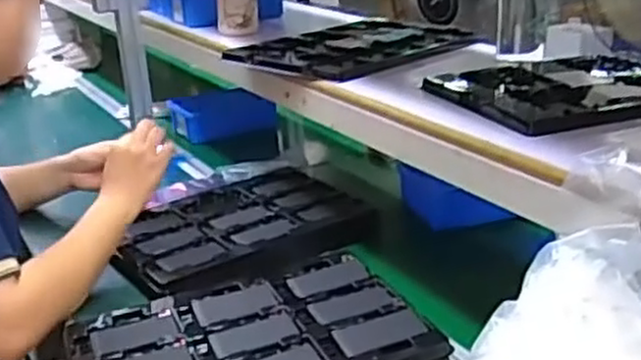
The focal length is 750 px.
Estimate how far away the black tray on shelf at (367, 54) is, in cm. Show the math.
Edges: (222, 57), (479, 39)
True size ~ 36.4 cm
Size in the image = sqrt((479 - 222)**2 + (57 - 39)**2) = 258 px
Depth = focal length * true size / size in the image = 750 * 36.4 / 258 = 105.8 cm
